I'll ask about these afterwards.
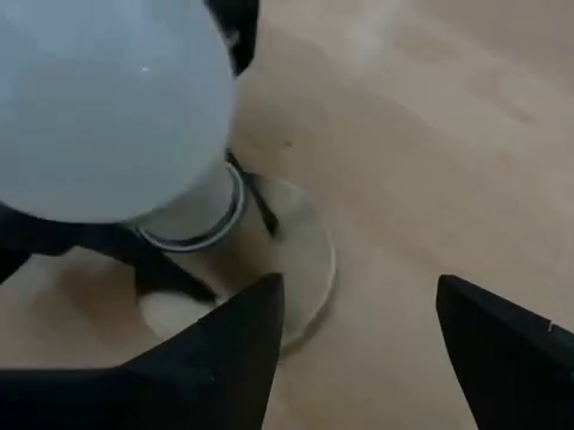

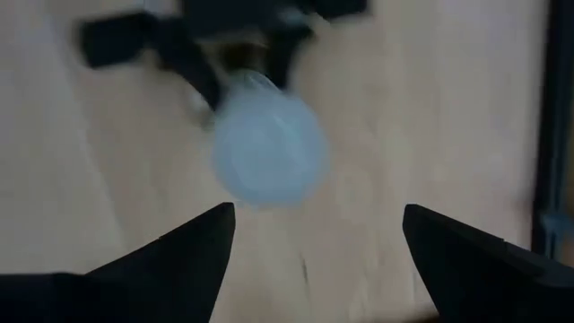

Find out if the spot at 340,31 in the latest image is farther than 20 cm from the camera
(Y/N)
Y.
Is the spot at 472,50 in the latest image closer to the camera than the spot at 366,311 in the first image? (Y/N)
N.
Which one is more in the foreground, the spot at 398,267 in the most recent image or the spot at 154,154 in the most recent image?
The spot at 154,154 in the most recent image.
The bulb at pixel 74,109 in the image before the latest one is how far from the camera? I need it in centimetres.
6.8 cm.
